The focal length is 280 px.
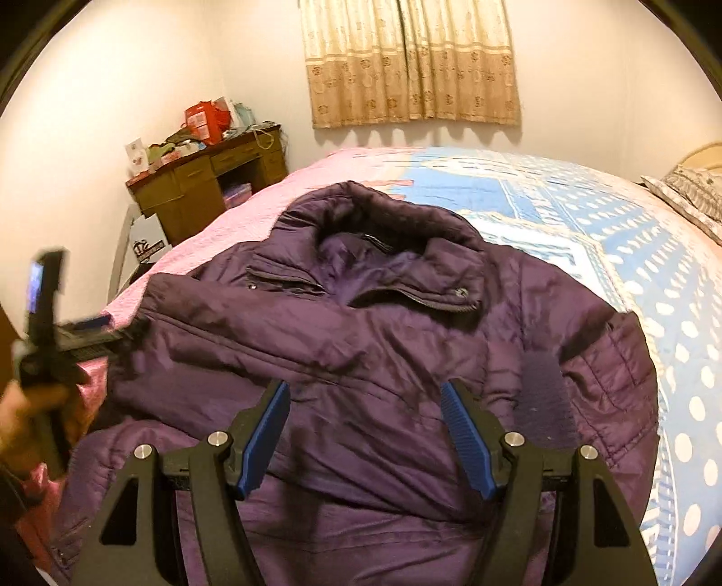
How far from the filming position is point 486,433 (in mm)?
75

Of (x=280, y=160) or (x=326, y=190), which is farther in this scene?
(x=280, y=160)

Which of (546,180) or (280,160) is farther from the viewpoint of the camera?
(280,160)

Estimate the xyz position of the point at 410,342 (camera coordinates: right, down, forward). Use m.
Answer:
(0.029, 0.020, 0.168)

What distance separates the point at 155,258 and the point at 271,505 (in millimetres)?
1881

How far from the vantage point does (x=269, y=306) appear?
203mm

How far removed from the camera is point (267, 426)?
84mm

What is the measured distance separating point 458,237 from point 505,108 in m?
1.808

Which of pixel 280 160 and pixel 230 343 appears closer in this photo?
pixel 230 343

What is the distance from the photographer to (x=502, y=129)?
1.393 m

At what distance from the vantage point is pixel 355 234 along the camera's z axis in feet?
1.091

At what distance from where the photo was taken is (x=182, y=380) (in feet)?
0.555

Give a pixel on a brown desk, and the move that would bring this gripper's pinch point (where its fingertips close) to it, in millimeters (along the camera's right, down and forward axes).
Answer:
(208, 185), offset (-926, -779, 1209)

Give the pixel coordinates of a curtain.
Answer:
[411,63]

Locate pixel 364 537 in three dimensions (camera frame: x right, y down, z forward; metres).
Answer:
(0.000, 0.116, 0.106)

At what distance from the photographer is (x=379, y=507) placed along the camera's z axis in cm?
11.5

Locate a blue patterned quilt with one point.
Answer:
[609, 235]

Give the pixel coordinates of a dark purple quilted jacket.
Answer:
(384,343)

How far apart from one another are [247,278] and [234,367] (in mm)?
139

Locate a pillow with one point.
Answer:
(691, 194)

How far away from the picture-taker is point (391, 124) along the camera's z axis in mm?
1634

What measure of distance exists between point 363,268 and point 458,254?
10.6 cm
